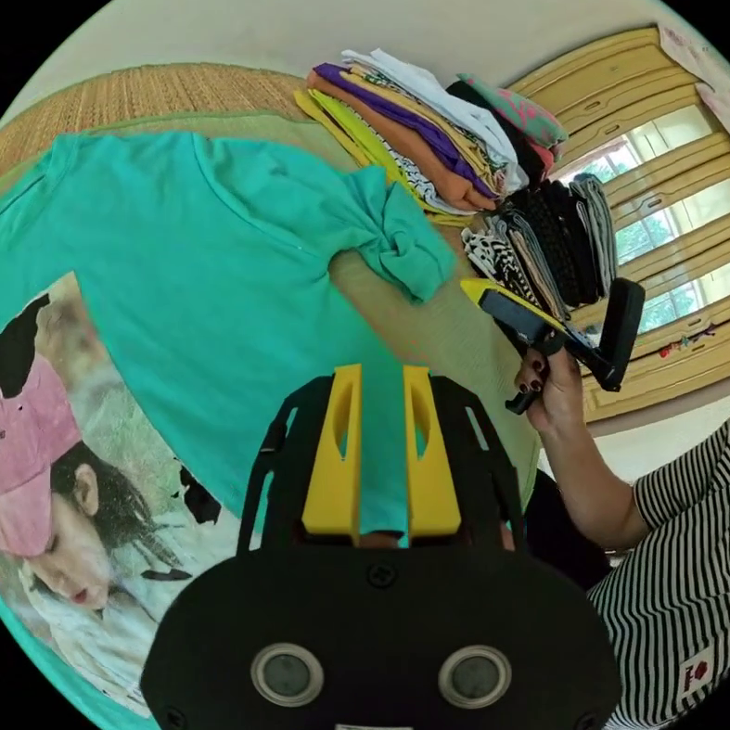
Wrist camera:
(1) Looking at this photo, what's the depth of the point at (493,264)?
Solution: Its depth is about 54.6 centimeters.
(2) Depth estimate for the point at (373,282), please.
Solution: 32.0 centimeters or so.
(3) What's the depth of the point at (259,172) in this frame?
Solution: It's 25.5 centimeters away.
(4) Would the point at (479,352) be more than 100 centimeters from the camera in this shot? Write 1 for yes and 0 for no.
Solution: 0
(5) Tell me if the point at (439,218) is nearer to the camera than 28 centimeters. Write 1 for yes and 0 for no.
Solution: 0
